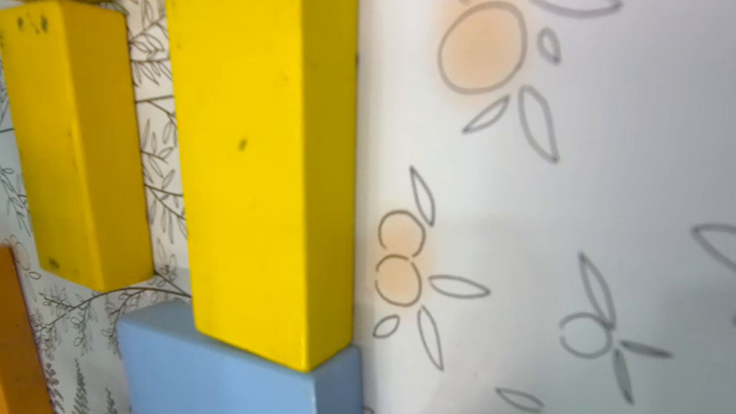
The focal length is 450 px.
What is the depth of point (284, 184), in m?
0.07
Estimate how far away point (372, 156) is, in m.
0.08
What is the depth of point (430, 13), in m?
0.07
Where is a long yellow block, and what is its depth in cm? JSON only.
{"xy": [259, 6], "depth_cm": 6.6}
